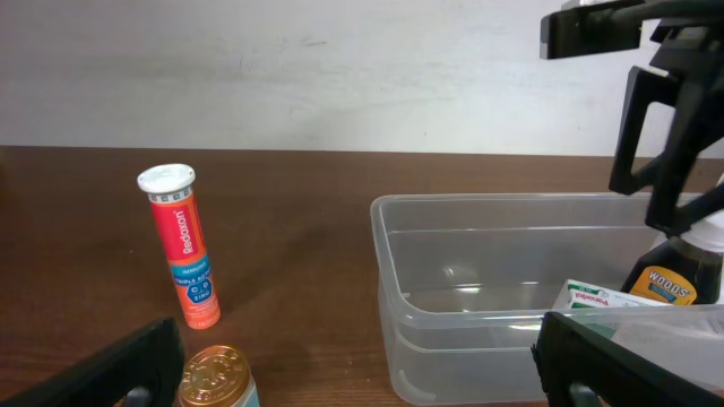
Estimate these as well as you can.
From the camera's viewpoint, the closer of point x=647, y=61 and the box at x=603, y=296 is the box at x=603, y=296.
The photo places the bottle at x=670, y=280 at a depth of 28.2 cm.
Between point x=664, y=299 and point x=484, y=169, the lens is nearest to point x=664, y=299.
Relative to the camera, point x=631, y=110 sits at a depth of 22.7 cm.
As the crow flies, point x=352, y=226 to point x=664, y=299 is 29.7 cm.
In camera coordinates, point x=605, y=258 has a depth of 34.8 cm.
